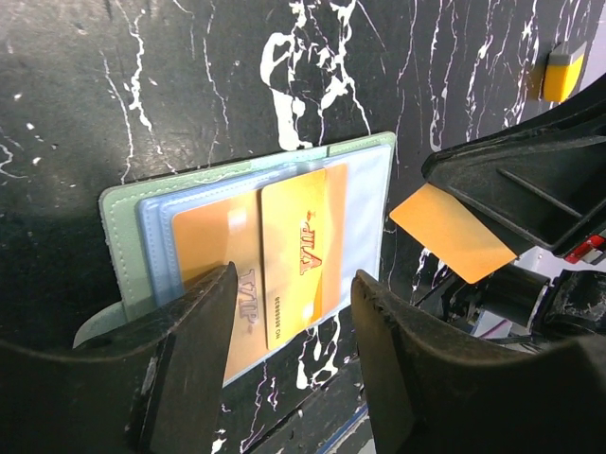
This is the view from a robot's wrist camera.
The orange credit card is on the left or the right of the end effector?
right
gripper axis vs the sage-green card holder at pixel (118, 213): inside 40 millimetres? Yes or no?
no
